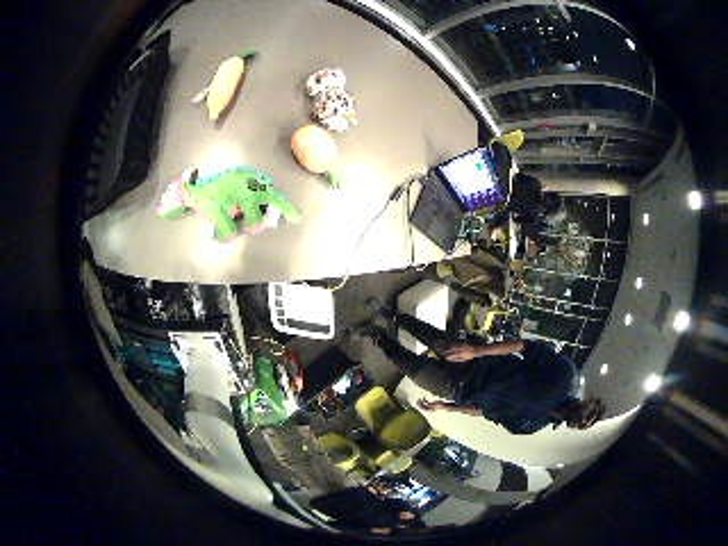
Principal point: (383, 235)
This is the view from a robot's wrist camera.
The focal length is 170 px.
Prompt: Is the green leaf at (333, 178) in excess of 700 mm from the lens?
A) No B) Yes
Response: A)

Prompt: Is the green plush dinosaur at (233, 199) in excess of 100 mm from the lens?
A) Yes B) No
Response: A)

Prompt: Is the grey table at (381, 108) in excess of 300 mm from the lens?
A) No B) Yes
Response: B)

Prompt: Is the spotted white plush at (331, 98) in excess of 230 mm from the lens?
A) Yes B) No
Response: A)

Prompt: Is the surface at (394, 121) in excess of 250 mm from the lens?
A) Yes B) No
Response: A)

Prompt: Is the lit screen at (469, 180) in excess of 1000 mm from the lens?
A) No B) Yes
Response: A)

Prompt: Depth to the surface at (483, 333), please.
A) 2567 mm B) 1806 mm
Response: A)

